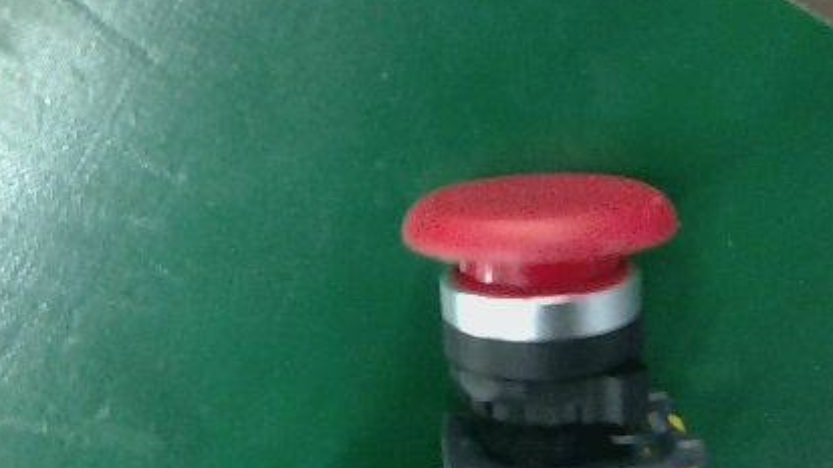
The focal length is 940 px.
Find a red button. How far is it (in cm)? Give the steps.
Location: (521, 232)
Edges: (406, 240), (676, 227)
Size in pixels = sqrt((676 - 406)^2 + (240 - 227)^2) = 270 px
Actual size ≈ 4.1 cm
Distance = focal length * actual size / size in pixels = 940 * 4.1 / 270 = 14.3 cm
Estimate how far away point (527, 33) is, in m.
0.149
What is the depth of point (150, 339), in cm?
15.7
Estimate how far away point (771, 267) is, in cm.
15.3
